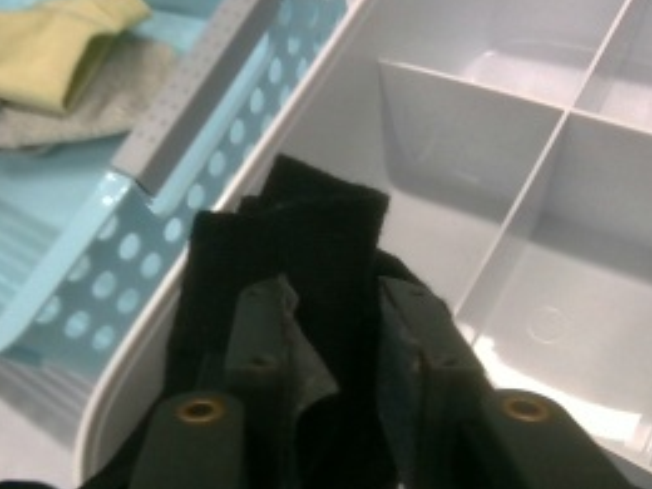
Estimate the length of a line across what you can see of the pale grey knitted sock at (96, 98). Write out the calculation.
True span ≈ 9.1 cm
Edges: (12, 149), (174, 53)
Span in pixels = √((174 − 12)² + (149 − 53)²) = 188 px
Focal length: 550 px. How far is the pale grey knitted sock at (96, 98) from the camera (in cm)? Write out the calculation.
Depth = focal length × true span ÷ span in pixels = 550 × 9.1 ÷ 188 = 26.6 cm
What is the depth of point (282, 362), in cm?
7.2
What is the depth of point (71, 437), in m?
0.217
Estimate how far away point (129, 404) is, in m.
0.139
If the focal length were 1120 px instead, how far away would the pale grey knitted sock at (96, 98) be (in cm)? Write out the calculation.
Depth = focal length × true span ÷ span in pixels = 1120 × 9.1 ÷ 188 = 54.2 cm
